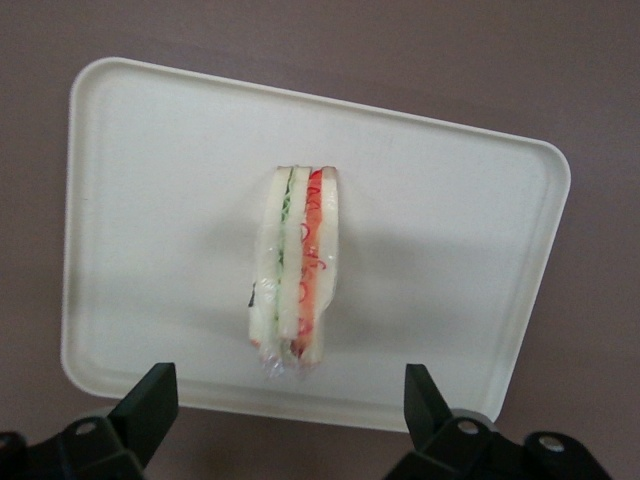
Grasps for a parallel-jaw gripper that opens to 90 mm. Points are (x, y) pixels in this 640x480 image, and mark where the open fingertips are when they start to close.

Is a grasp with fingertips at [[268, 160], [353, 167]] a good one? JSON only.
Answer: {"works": false, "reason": "slips"}

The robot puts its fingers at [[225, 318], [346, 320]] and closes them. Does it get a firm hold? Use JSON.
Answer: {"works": true}

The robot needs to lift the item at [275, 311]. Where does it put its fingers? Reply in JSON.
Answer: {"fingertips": [[237, 308], [345, 301]]}

